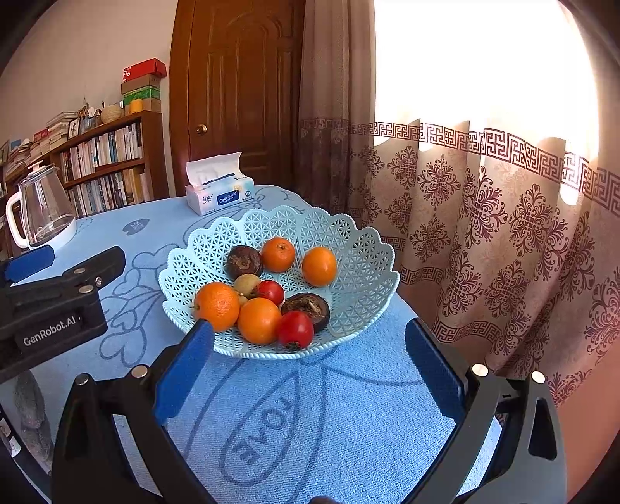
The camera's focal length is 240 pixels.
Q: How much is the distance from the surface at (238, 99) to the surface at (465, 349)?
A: 1540 mm
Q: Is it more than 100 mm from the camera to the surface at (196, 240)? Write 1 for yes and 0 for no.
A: 1
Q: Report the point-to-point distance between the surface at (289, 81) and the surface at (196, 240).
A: 1347 mm
